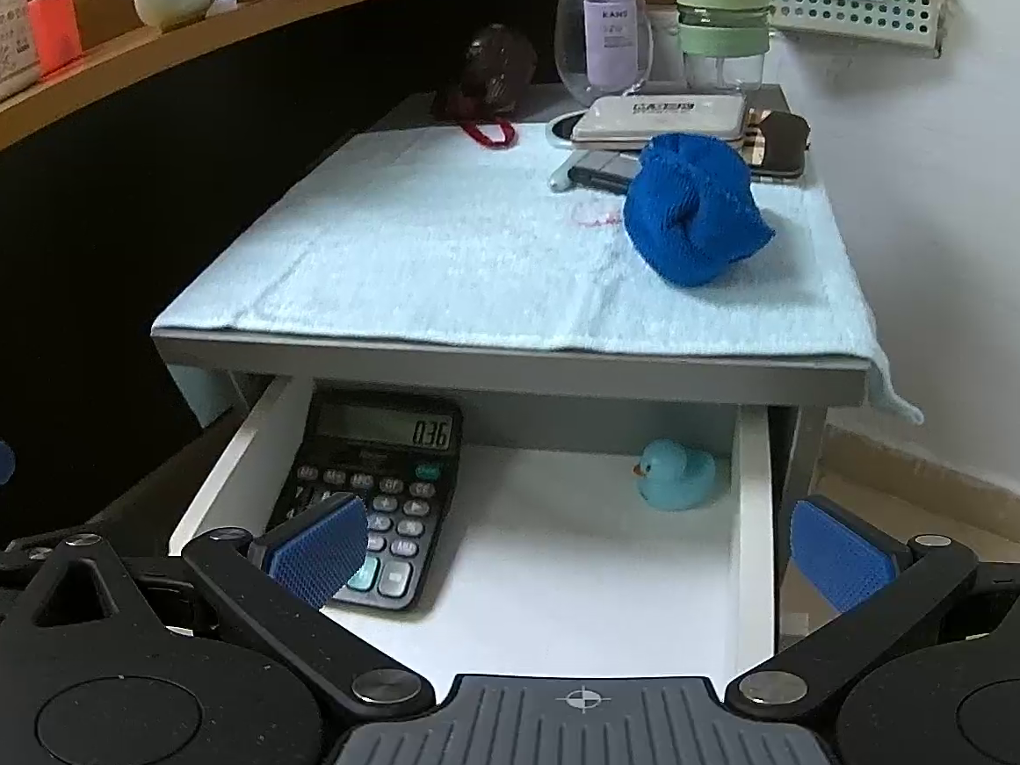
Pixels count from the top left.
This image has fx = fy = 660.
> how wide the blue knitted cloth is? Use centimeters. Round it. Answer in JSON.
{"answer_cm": 7}
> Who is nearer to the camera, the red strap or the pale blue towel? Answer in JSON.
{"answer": "pale blue towel"}
